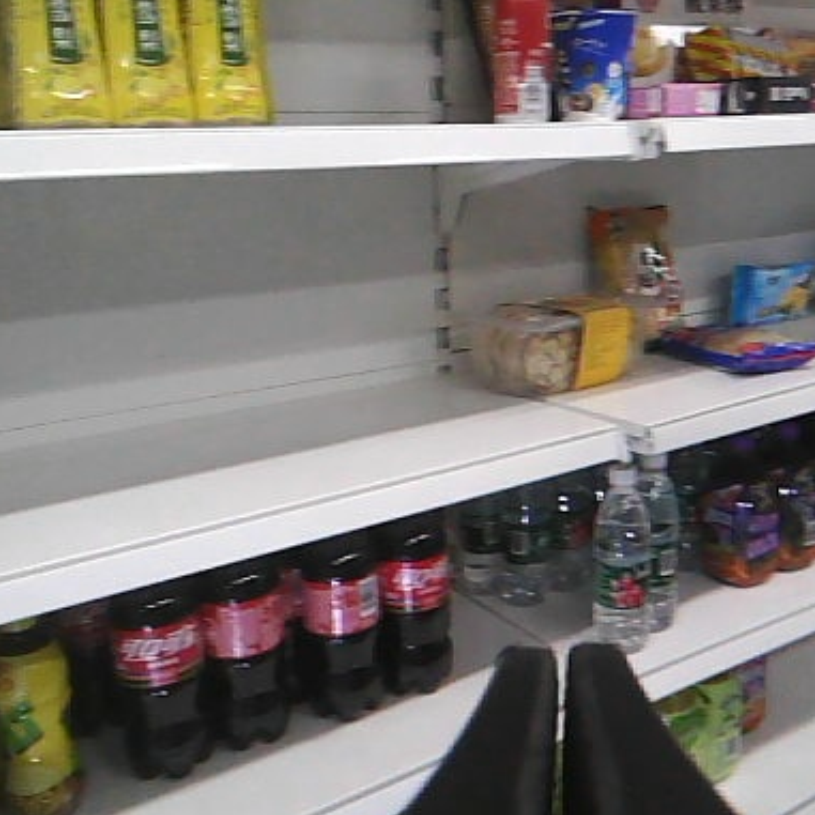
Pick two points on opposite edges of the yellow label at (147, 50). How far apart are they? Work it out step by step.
Physical size ≈ 5.4 cm
Endpoints: (108, 55), (182, 46)
Apparent size = sqrt((182 - 108)^2 + (55 - 46)^2) = 75 px
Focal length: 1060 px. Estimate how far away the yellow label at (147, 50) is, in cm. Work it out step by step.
Depth = focal length * physical size / apparent size = 1060 * 5.4 / 75 = 76.3 cm
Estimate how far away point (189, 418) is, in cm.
112.6
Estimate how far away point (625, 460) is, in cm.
107.3
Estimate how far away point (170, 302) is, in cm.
109.7
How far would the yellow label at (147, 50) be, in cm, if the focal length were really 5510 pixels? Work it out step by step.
Depth = focal length * physical size / apparent size = 5510 * 5.4 / 75 = 396.7 cm
